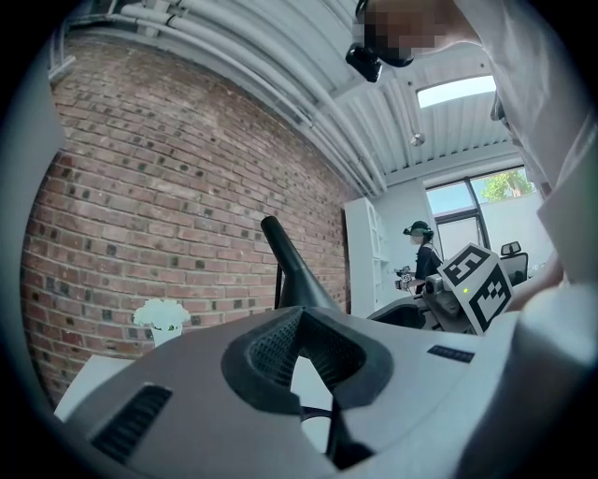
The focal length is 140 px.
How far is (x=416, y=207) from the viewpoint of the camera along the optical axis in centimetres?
203.7

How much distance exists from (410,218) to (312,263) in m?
2.13

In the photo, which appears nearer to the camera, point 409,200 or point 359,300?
point 359,300

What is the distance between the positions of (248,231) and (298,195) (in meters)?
0.54

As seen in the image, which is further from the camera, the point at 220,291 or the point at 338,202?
the point at 338,202

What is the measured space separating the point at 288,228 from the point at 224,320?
0.65m

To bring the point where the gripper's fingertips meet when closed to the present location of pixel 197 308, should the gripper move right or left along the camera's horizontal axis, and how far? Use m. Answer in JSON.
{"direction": "left", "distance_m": 0.432}

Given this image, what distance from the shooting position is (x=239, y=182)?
2.372ft

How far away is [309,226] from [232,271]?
693 millimetres

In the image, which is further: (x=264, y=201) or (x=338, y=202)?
(x=338, y=202)

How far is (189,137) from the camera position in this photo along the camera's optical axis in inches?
20.32

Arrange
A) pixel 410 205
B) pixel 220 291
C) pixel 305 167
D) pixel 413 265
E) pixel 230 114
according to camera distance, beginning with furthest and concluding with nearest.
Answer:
pixel 410 205 → pixel 413 265 → pixel 305 167 → pixel 230 114 → pixel 220 291

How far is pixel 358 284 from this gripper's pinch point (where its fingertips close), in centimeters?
138.6

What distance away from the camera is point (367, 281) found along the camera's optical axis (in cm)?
125.4

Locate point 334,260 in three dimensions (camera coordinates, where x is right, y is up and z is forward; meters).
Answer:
(0.340, -0.222, 1.341)

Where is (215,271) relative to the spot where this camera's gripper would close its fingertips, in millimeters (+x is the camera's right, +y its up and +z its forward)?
(-383, -98, 454)

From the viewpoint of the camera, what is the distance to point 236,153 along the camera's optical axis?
727 millimetres

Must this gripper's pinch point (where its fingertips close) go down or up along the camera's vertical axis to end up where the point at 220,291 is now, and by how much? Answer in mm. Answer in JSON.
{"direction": "down", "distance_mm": 188}

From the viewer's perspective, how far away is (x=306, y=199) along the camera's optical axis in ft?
3.82

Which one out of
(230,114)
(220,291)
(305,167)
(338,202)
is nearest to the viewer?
(220,291)

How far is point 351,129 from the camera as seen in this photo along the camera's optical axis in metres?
1.23

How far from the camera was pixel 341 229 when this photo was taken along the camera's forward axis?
5.131ft

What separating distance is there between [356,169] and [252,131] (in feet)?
5.42

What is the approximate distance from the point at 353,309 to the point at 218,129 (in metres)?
1.81

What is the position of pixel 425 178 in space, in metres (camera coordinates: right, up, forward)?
(2.310, 1.097, 1.976)

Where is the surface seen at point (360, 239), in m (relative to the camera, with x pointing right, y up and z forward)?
(0.621, -0.022, 1.391)

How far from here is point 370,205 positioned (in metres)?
1.54
